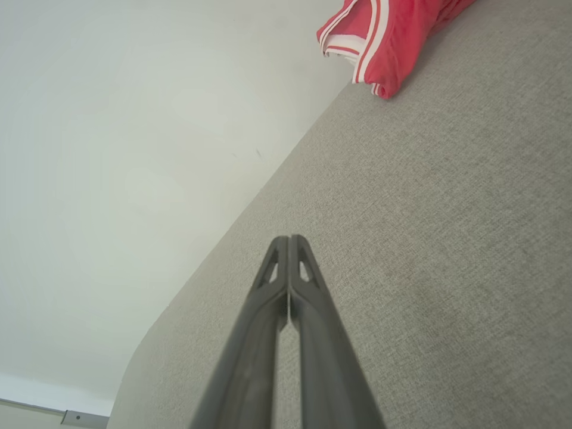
From the lens, point [10, 211] is about 64.0 cm away.
From the viewpoint of this photo, point [458, 54] is 25.2 cm away.
The image puts point [98, 96] at a depth of 55.4 cm.
